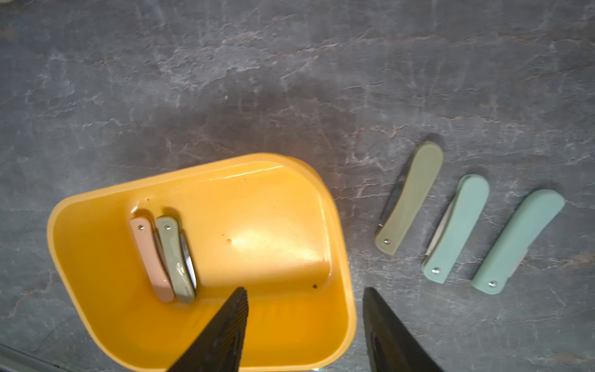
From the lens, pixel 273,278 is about 227 millimetres away.
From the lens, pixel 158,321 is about 244 millimetres away.
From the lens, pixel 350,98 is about 177 millimetres away.
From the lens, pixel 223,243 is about 226 millimetres away.
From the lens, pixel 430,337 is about 218 millimetres away.
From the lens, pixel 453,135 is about 172 millimetres away.
